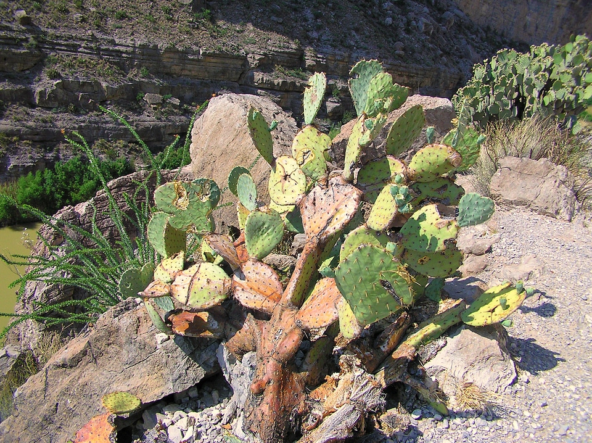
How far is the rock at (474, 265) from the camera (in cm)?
319.3
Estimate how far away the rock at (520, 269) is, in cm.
311.1
